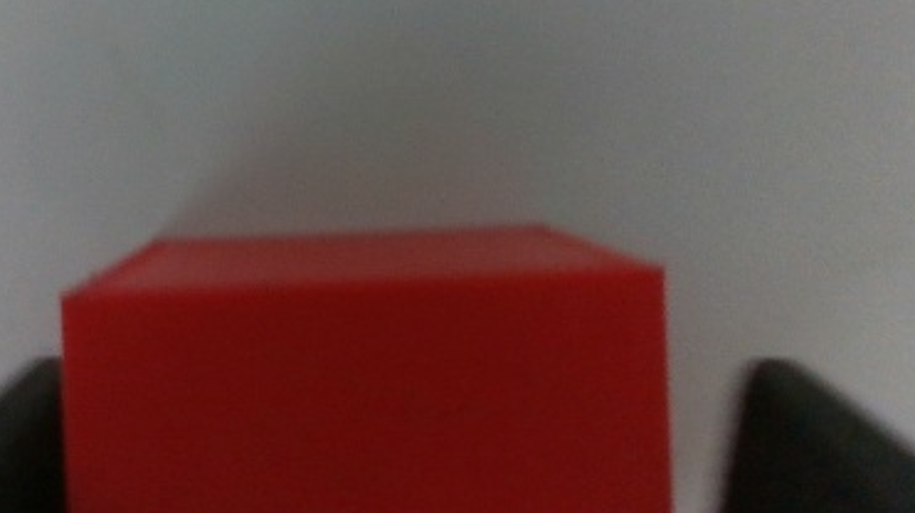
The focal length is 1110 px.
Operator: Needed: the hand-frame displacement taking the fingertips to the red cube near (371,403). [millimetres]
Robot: Left 4 millimeters, up 14 millimeters, back 14 millimeters
